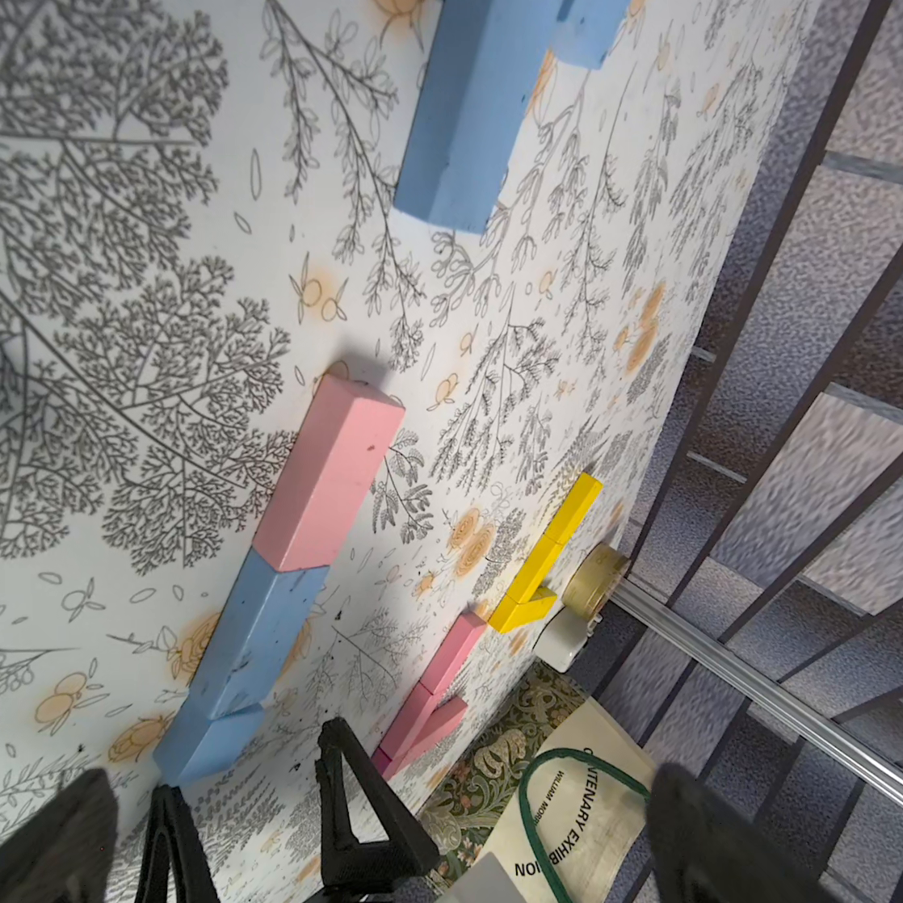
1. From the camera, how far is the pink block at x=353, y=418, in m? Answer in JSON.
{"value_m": 0.163}
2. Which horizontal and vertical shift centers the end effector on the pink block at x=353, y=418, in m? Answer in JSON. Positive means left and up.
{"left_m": 0.006, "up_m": 0.030}
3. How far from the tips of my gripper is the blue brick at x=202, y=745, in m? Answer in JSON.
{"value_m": 0.119}
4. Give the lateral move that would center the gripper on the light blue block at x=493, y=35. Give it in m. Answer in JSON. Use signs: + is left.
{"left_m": -0.028}
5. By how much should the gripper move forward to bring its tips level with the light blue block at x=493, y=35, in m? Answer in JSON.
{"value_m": 0.096}
